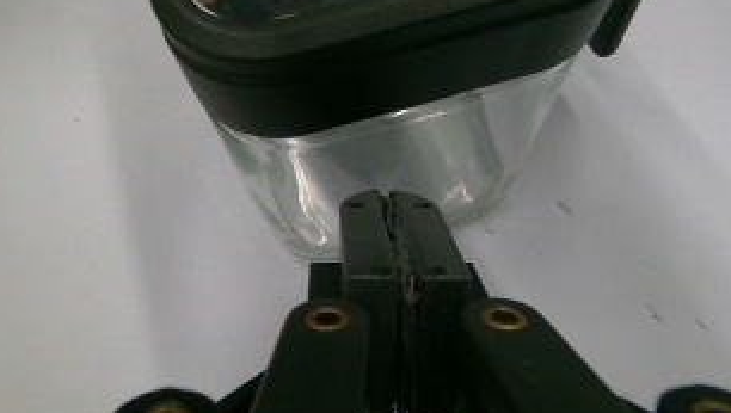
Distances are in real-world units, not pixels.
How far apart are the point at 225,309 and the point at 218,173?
4.2 cm

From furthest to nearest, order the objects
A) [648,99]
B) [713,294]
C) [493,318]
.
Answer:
[648,99] → [713,294] → [493,318]

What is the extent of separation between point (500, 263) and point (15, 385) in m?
0.134

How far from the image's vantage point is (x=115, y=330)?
139mm

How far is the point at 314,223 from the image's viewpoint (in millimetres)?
145

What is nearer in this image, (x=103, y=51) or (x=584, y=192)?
(x=584, y=192)

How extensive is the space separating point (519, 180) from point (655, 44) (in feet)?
0.228

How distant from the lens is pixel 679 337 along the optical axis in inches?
5.37

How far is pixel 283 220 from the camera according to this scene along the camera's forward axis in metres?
0.149

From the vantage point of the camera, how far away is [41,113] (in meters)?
0.167

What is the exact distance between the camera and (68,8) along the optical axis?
0.602 feet

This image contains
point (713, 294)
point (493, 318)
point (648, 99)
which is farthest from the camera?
point (648, 99)

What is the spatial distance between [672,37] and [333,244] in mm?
132

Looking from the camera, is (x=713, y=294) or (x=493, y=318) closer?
(x=493, y=318)

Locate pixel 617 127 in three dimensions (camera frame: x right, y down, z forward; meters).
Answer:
(0.076, -0.024, 0.160)

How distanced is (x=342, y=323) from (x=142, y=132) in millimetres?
124

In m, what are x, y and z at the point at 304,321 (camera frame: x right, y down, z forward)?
(-0.008, 0.015, 0.069)

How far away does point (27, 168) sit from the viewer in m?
0.159

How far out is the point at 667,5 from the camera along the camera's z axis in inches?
7.01

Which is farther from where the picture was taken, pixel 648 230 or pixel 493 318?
pixel 648 230

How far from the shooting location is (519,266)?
144 mm

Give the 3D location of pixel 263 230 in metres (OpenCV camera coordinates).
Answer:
(-0.030, 0.007, 0.150)
